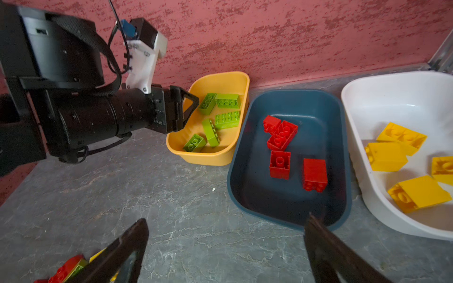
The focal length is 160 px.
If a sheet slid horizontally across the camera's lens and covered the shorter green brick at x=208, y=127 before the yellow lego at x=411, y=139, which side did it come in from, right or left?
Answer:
Left.
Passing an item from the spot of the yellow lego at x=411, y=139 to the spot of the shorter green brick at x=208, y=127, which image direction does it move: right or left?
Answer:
Left.
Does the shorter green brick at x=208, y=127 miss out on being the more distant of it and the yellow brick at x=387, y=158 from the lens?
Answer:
No.
